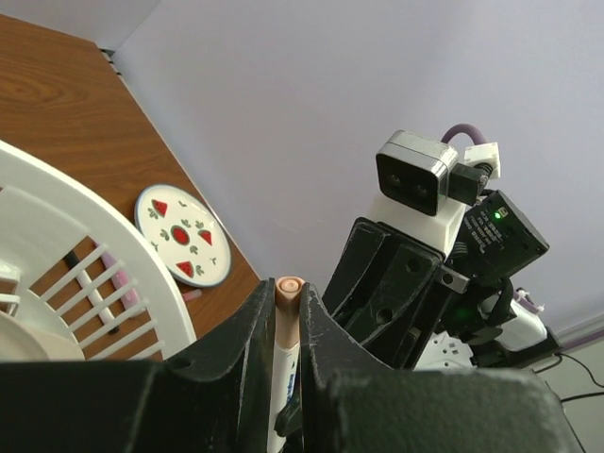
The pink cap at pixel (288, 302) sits 0.8 centimetres from the gripper's fingertips.
